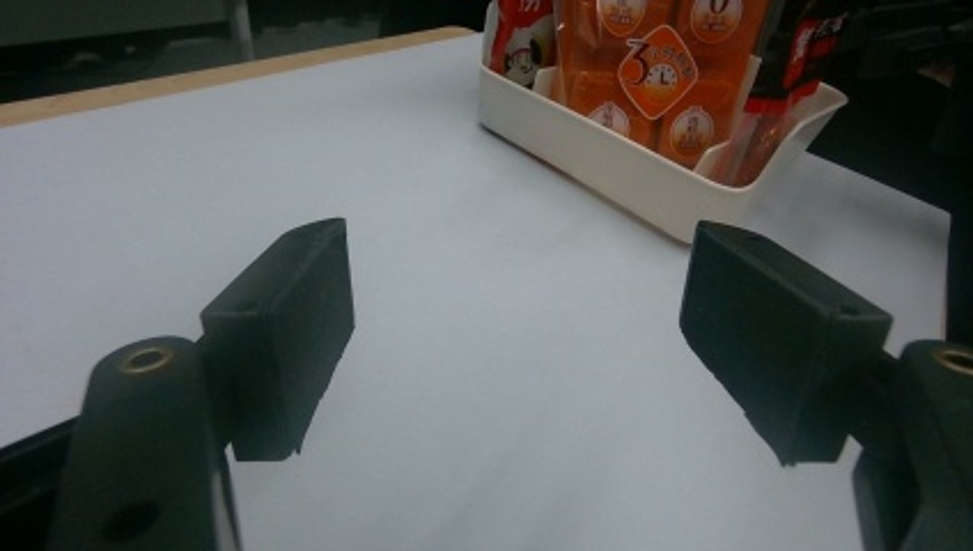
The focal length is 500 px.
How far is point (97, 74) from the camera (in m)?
1.689
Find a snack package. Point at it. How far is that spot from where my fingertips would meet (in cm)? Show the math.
Where the fingertips would meet: at (508, 254), depth ≈ 10.8 cm
Snack package: at (652, 53), depth ≈ 34.0 cm
Forward = object depth - fingertip depth = 34.0 - 10.8 = 23.2 cm
Right of the fingertips ≈ 11.0 cm
Down from the fingertips ≈ -14.8 cm
Distance = √(forward² + right² + down²) = √(23.2² + 11.0² + (-14.8)²) = 29.6 cm
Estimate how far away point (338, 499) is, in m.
0.176
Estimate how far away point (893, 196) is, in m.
0.454
